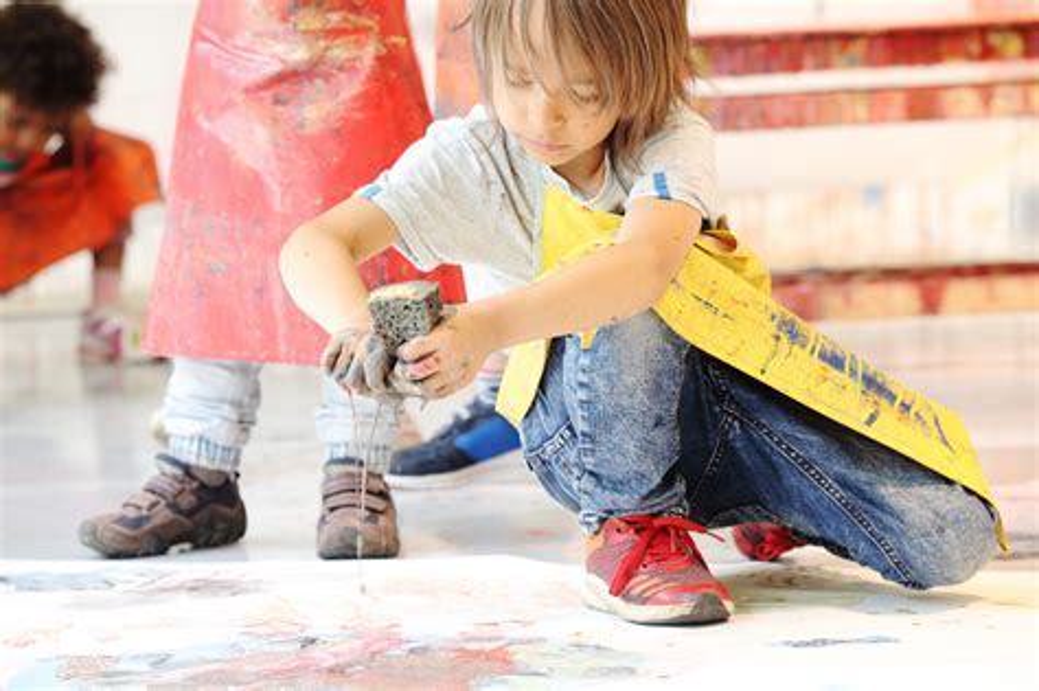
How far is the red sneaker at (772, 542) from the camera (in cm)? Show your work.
Edge pixels: (733, 542), (803, 542)
Real size across the view: about 7.2 cm
Apparent size = 803 - 733 = 70 px
Focal length: about 3210 px
Depth = focal length * real size / apparent size = 3210 * 7.2 / 70 = 330.2 cm
